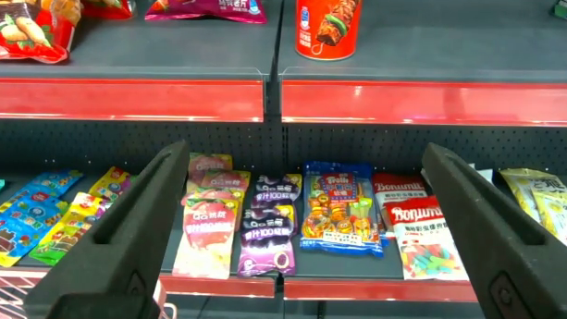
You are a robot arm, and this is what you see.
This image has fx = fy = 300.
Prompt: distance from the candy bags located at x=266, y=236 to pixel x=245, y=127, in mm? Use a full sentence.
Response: The distance from the candy bags located at x=266, y=236 to pixel x=245, y=127 is 245mm.

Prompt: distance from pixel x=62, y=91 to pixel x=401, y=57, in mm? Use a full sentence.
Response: The distance from pixel x=62, y=91 to pixel x=401, y=57 is 344mm.

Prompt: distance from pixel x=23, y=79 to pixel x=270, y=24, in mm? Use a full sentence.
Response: The distance from pixel x=23, y=79 to pixel x=270, y=24 is 281mm.

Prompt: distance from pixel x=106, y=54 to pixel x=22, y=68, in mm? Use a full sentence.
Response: The distance from pixel x=106, y=54 to pixel x=22, y=68 is 79mm.

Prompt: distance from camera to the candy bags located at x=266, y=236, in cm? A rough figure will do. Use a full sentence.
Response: The candy bags located at x=266, y=236 is at a depth of 60cm.

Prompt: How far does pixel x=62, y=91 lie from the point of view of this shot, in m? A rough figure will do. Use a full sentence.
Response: In camera coordinates, pixel x=62, y=91 has a depth of 0.30m.

